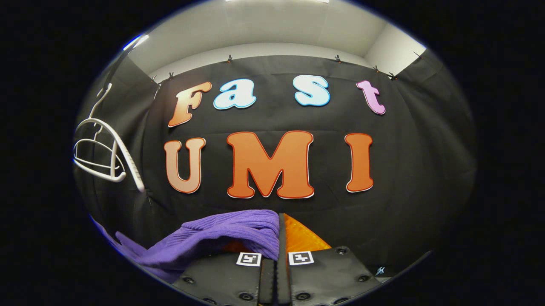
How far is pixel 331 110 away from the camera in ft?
2.131

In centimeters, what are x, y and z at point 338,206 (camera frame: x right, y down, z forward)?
(30.9, 27.4, 56.0)

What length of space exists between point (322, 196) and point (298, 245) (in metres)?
0.544

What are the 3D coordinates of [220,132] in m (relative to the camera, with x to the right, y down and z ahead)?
(-0.268, -0.134, 0.644)

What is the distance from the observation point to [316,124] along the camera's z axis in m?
0.631

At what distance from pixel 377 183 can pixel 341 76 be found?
0.821 metres

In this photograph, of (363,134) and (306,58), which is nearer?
(363,134)

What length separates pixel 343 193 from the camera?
571 mm

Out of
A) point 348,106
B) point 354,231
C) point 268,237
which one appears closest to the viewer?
point 268,237

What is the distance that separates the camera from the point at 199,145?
638mm

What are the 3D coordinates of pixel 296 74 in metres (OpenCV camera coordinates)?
(0.149, -0.588, 0.715)

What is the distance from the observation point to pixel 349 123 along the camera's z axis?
63.5 centimetres

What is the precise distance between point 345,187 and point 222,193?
58.6cm

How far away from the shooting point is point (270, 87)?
0.696m

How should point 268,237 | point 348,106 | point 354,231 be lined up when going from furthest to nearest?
point 348,106
point 354,231
point 268,237

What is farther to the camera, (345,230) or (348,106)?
(348,106)

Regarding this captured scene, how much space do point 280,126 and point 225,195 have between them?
0.452m

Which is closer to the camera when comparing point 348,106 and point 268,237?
point 268,237

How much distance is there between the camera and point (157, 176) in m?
0.633

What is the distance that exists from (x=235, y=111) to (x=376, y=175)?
86.0 centimetres

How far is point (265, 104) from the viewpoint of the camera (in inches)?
26.42

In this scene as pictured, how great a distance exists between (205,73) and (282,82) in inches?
24.69

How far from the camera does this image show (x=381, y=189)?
0.570 m
